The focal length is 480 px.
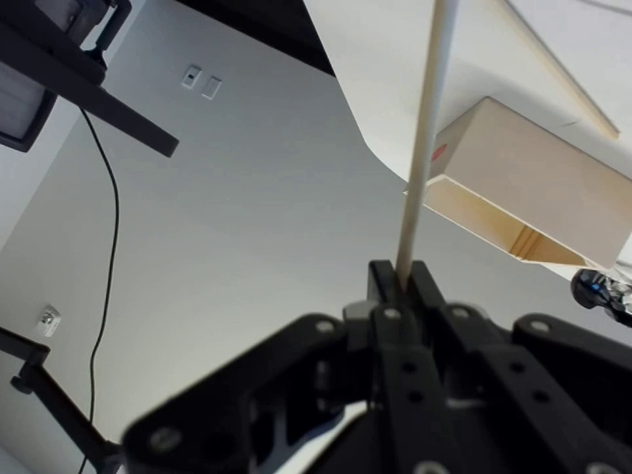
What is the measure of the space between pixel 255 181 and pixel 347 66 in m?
2.510

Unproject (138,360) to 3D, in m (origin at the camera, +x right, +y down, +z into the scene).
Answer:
(-1.050, 0.731, 2.840)

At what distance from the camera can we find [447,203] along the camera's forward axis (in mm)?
463

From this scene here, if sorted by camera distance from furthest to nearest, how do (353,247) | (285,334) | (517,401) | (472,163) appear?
(353,247) → (472,163) → (285,334) → (517,401)

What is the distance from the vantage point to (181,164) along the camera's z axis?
117.30 inches

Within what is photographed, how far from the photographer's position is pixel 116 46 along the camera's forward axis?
3168 millimetres

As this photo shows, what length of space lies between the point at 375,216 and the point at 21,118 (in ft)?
5.793

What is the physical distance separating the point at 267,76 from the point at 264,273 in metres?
1.223

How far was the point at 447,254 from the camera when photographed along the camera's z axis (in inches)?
101.89

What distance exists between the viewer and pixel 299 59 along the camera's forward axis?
2.960 metres

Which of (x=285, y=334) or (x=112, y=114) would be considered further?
(x=112, y=114)

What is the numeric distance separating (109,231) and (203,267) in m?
0.667

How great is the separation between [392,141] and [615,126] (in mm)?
288

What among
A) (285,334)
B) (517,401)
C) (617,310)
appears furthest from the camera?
(617,310)

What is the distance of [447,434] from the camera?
77 millimetres

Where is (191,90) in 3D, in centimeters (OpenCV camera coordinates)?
(-78.8, -93.0, 305.3)

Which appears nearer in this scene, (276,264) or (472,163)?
(472,163)

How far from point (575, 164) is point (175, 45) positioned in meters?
3.218

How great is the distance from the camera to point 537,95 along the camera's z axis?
304 mm

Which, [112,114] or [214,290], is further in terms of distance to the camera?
[214,290]

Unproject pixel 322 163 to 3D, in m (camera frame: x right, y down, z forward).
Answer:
(0.039, -0.433, 2.847)

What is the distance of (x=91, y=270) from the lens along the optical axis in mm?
2977

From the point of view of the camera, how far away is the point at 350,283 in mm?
2707
